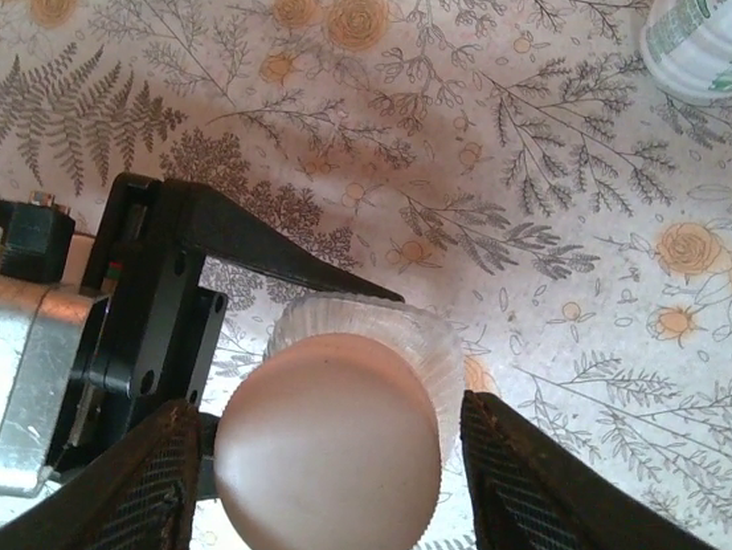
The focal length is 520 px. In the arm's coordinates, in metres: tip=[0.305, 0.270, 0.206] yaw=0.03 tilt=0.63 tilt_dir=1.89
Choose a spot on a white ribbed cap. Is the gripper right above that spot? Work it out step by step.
White ribbed cap: at (344, 418)
Spot straight below the gripper: (330, 421)
Offset right in the picture ≈ 0.005 m
Offset up in the picture ≈ 0.003 m
Picture right, in the arm's axes = (cos(yaw), sin(yaw)) = (cos(0.03), sin(0.03)) = (1.000, 0.030)
Picture up, in the arm's axes = (-sin(yaw), cos(yaw)) = (-0.030, 1.000)
Move = offset right × picture right + offset up × picture up = 0.005 × (1.000, 0.030) + 0.003 × (-0.030, 1.000) = (0.005, 0.003) m
Goal = tip + move = (0.305, 0.270) + (0.005, 0.003) = (0.310, 0.273) m
Distance to move = √(0.005² + 0.003²) = 0.006 m
Lined up (within 0.02 m)? 0.006 < 0.02, so yes
